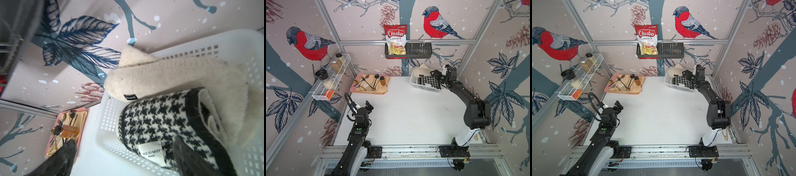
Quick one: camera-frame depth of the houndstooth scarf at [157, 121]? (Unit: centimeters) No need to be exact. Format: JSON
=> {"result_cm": 19}
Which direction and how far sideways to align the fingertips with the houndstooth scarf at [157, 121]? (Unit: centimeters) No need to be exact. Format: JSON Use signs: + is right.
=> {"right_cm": 7}
